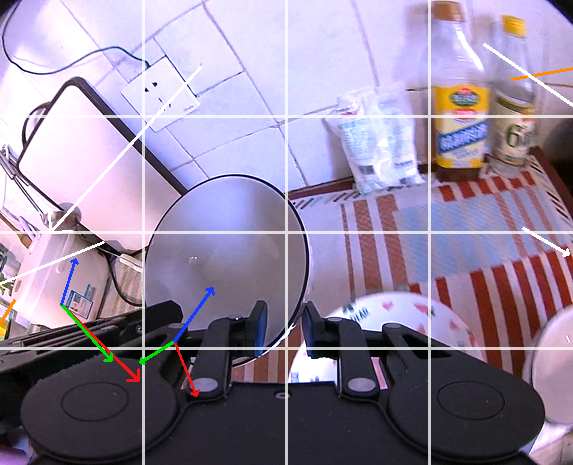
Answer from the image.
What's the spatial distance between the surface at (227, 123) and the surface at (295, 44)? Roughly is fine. About 0.15 meters
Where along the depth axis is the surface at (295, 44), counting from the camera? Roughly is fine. About 0.24 meters
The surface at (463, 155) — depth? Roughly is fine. About 0.28 meters
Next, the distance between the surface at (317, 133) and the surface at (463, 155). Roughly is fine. About 0.21 meters
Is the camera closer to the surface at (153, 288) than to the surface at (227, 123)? Yes
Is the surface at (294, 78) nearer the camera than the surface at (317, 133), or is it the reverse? The surface at (294, 78)
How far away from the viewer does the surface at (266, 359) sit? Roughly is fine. About 0.32 meters
